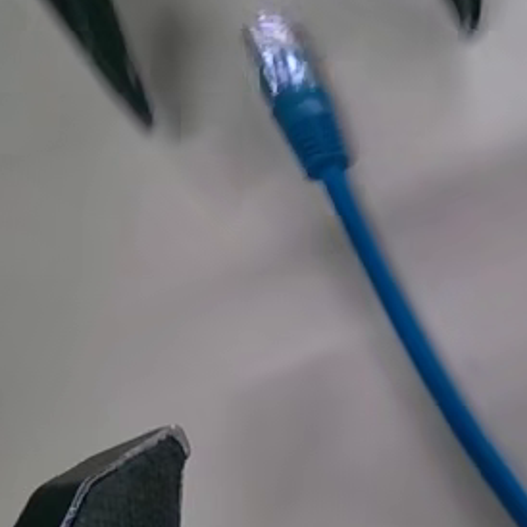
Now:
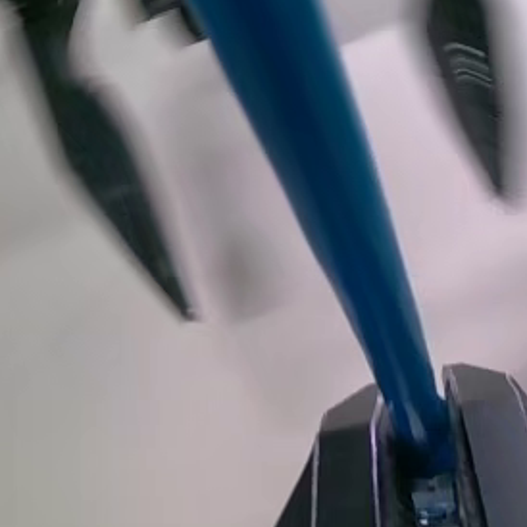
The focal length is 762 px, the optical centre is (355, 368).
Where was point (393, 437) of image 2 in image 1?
on the gripper
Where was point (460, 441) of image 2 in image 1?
on the gripper
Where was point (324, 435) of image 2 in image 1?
on the gripper
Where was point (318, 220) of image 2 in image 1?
on the gripper
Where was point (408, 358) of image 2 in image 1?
on the gripper
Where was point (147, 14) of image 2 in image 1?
out of view
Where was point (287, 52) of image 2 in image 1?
on the gripper
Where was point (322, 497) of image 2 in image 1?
on the gripper
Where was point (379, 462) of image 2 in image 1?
on the gripper
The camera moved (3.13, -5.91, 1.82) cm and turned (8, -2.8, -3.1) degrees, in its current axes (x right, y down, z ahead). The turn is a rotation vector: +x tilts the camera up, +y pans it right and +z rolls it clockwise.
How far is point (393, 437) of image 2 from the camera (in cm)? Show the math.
Same point in image 1: it moves with the camera, so can't triangulate
Depth ≈ 8.5 cm
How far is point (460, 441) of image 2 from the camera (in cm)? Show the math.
Same point in image 1: it moves with the camera, so can't triangulate
Depth ≈ 7.9 cm
